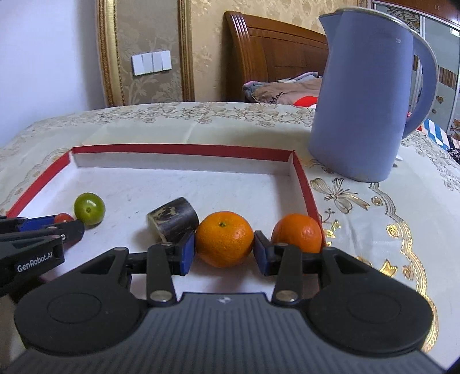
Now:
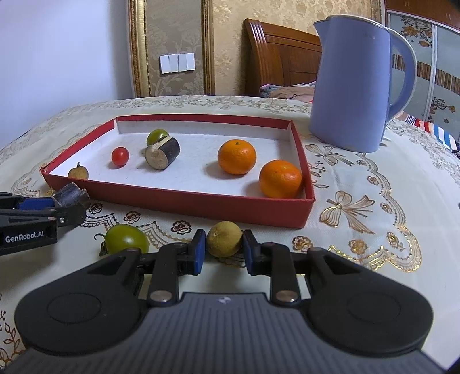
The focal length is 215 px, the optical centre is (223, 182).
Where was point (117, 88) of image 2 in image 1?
[87, 95]
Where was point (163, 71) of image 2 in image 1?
[136, 73]
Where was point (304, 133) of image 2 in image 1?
[305, 157]
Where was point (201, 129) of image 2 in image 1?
[174, 163]
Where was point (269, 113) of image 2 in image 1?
[259, 128]
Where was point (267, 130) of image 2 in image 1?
[261, 163]
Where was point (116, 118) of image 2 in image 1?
[71, 150]
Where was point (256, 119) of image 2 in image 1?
[246, 149]
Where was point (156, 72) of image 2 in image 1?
[129, 74]
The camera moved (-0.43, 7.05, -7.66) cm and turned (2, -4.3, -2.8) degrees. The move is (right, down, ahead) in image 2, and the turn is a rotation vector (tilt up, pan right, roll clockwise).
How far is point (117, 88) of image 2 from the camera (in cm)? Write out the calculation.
Same point in image 1: (87, 95)
Lens distortion: too large to triangulate
Depth by eye ≈ 88.3 cm
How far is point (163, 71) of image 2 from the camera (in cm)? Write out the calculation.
Same point in image 1: (136, 73)
Lens distortion: too large to triangulate
Depth by eye ≈ 88.0 cm
